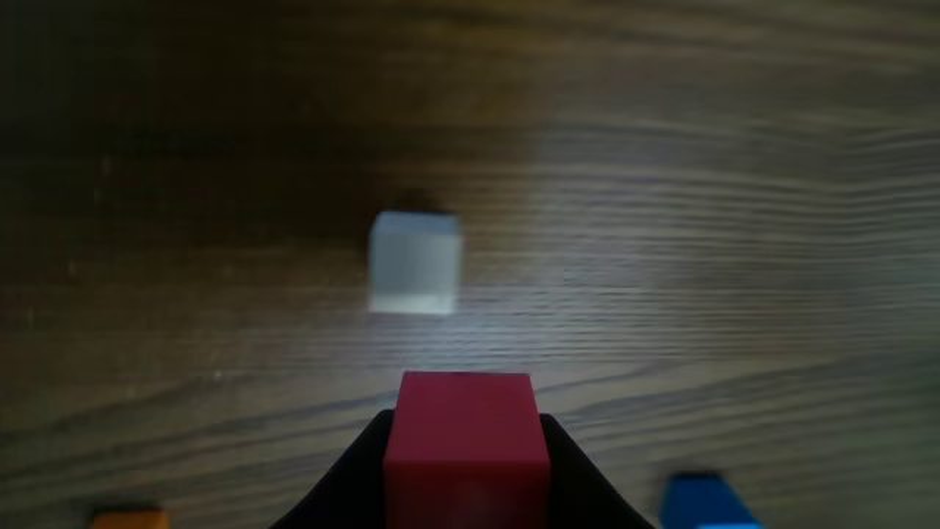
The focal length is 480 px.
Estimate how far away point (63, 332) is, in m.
0.167
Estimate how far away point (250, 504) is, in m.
0.194
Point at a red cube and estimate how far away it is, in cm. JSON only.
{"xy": [464, 465], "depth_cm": 7.4}
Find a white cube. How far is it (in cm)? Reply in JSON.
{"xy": [416, 244], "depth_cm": 14.4}
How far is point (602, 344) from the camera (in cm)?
18.5
